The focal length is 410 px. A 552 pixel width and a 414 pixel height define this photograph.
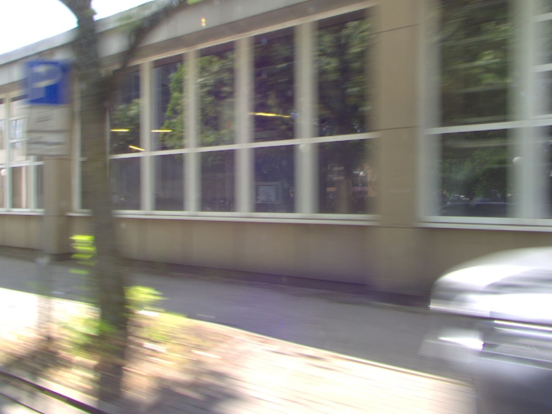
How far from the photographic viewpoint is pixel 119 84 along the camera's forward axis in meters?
3.67

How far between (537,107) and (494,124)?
48 cm

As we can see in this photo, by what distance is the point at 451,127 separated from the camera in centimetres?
561

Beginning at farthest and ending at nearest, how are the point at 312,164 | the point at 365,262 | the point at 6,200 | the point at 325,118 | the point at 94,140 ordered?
the point at 325,118, the point at 6,200, the point at 312,164, the point at 365,262, the point at 94,140

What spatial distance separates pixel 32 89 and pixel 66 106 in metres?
0.33

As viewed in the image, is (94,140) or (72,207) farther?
(72,207)

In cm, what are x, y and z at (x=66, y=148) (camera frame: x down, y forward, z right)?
(-53, 381, -200)

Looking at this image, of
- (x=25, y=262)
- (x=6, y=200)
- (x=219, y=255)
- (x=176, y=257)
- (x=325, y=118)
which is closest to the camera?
(x=219, y=255)

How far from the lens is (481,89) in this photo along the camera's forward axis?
584 cm

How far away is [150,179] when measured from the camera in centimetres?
825

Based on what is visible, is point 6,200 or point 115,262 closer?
point 115,262

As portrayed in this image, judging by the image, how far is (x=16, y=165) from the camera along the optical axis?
34.8ft

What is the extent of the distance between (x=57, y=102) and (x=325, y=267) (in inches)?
166

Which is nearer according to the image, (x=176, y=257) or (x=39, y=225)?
(x=176, y=257)

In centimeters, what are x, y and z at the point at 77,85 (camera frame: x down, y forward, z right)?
(-105, 358, -178)

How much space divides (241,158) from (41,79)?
382 centimetres

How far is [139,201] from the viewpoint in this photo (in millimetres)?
8544

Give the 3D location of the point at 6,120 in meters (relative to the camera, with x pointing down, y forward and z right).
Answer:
(-2.24, 10.71, -7.28)

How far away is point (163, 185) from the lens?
8.13m

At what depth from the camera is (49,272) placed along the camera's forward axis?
25.7 ft

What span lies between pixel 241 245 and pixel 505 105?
14.2 ft

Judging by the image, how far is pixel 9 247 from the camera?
10674 millimetres

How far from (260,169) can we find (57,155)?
4.92 metres
